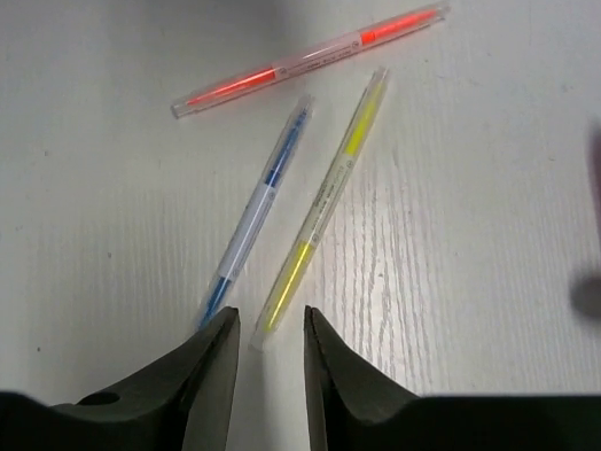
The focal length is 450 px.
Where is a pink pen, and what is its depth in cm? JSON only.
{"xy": [324, 54], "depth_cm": 22.7}
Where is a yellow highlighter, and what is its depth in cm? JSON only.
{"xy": [287, 281], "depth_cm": 21.1}
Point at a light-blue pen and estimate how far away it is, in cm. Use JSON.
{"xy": [264, 193], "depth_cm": 21.5}
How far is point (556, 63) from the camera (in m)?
0.239
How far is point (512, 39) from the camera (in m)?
0.240
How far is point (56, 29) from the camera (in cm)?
22.8
